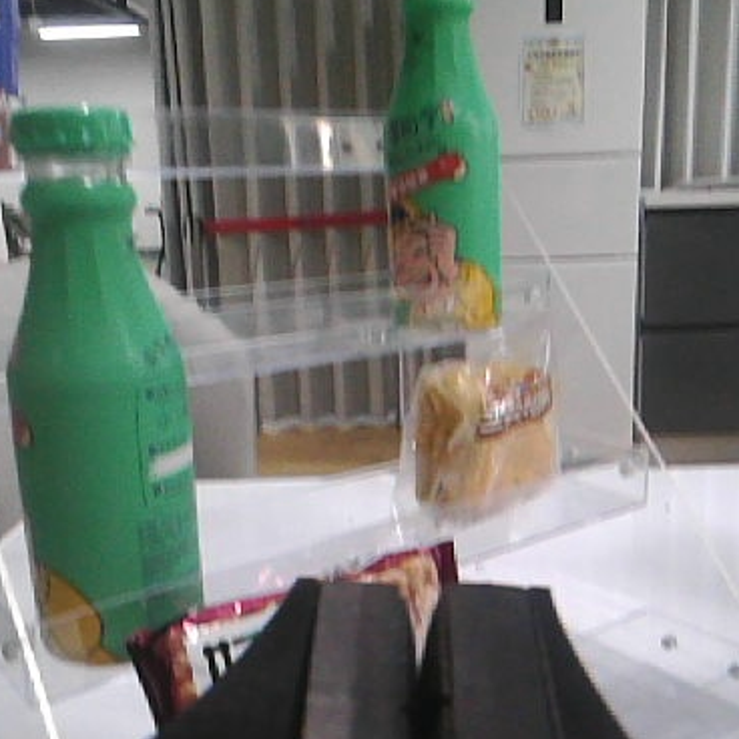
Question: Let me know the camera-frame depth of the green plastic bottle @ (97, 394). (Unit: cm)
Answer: The camera is separated from the green plastic bottle @ (97, 394) by 35.6 centimetres.

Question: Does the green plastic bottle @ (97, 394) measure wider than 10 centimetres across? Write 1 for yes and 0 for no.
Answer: 0

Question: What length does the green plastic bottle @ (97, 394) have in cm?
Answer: In real life, the green plastic bottle @ (97, 394) is about 19.4 centimetres long.

